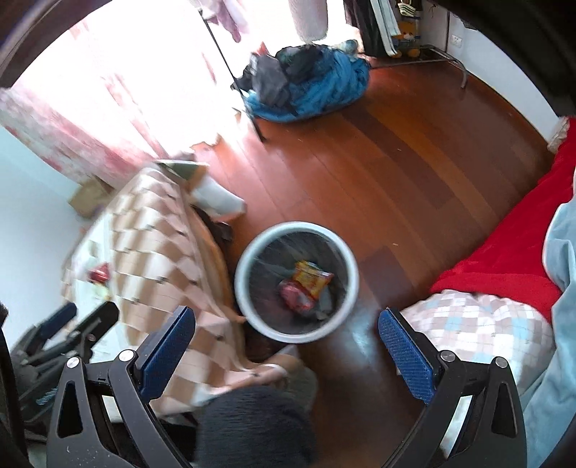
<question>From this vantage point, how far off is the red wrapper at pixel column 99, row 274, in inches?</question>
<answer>14.1</answer>
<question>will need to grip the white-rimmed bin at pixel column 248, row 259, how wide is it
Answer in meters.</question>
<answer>0.263</answer>
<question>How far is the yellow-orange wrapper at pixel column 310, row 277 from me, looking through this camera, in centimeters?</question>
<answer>60.6</answer>
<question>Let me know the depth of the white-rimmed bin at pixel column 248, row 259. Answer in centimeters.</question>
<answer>48.6</answer>
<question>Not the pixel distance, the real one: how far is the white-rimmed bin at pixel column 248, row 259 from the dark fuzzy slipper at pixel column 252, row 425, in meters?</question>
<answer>0.344</answer>
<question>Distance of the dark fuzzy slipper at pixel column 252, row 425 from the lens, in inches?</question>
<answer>7.7</answer>
